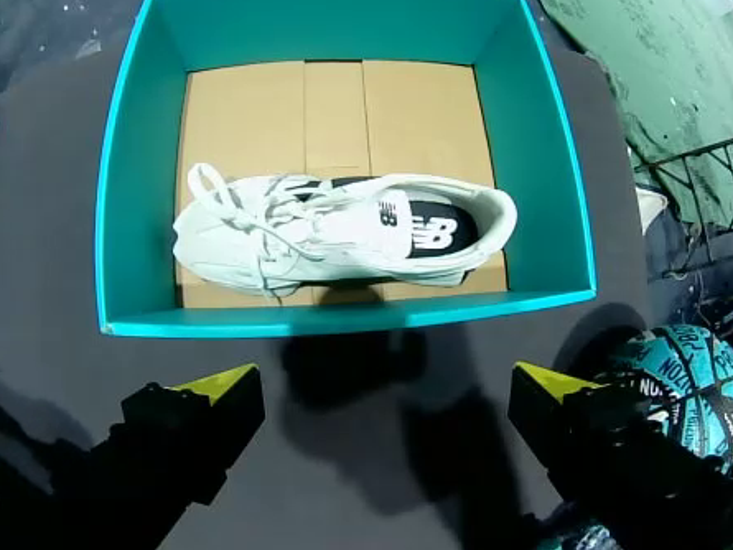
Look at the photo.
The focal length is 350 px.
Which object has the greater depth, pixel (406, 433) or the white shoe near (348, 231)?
pixel (406, 433)
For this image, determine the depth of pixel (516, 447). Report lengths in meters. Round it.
roughly 0.37 m
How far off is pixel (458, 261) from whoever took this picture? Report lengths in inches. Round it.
roughly 9 in
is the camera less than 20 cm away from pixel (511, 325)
no
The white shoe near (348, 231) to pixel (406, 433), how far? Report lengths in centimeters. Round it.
roughly 24 cm
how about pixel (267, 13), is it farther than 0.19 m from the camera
yes
